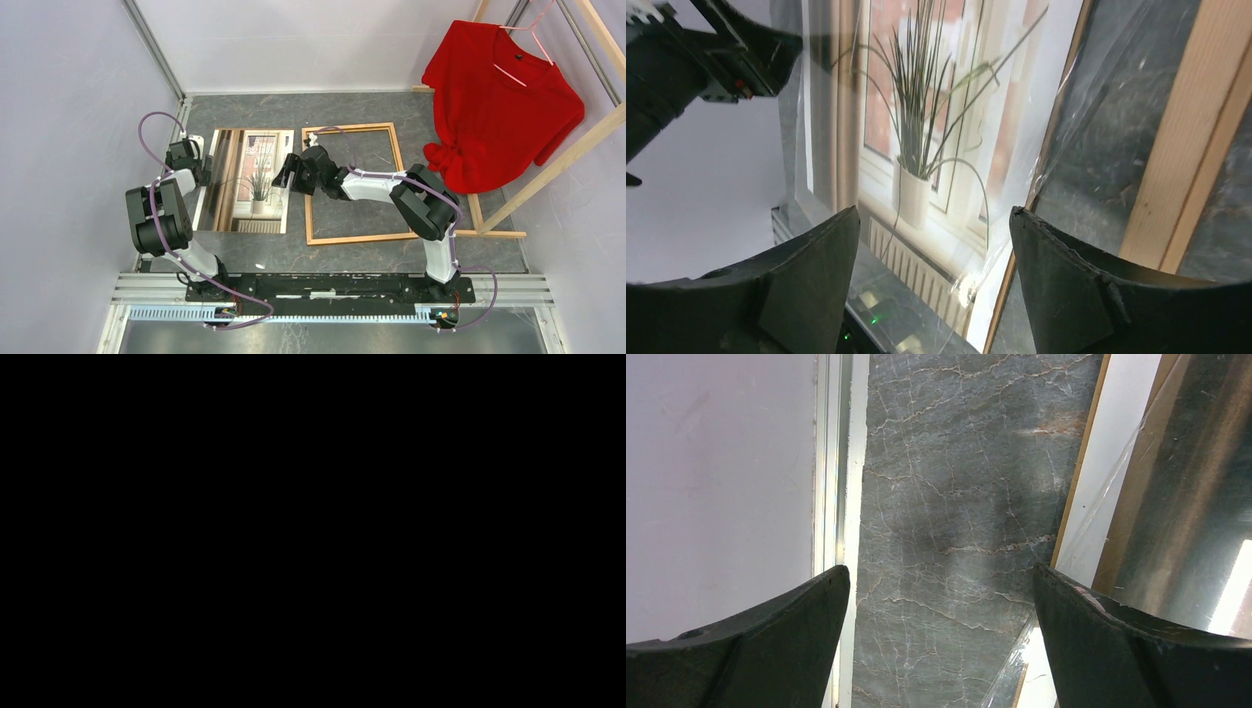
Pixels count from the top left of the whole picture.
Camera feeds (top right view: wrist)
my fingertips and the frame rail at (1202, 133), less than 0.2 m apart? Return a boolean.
true
